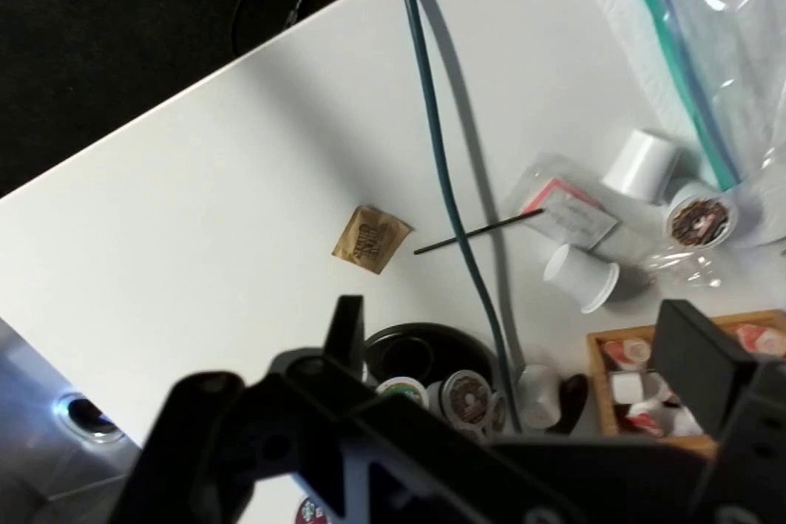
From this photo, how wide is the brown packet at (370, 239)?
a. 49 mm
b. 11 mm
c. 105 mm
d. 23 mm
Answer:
a
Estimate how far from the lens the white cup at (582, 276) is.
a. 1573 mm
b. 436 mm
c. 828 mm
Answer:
b
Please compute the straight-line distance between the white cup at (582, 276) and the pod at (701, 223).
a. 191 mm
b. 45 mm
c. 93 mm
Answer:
c
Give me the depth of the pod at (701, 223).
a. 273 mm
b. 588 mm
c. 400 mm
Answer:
c
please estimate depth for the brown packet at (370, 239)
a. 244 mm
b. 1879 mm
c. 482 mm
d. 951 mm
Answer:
c
